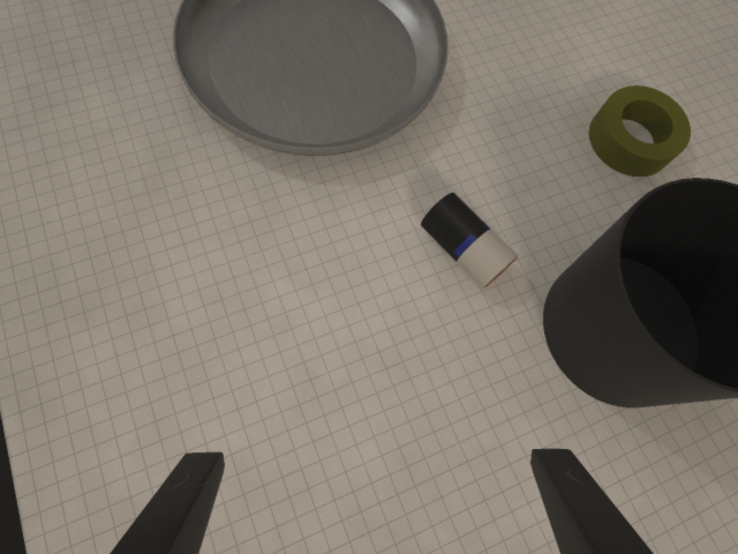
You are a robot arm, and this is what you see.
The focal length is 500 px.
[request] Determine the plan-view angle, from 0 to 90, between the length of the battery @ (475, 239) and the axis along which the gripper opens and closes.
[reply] 49°
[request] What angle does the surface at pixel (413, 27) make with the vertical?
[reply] 63°
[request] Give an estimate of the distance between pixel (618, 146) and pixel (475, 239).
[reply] 117 millimetres
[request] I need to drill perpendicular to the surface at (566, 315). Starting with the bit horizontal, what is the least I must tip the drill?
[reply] 3°
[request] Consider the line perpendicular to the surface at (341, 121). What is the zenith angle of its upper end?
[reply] 0°
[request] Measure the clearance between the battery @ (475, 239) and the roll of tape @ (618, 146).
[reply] 100 millimetres
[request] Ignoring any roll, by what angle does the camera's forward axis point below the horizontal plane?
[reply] 69°
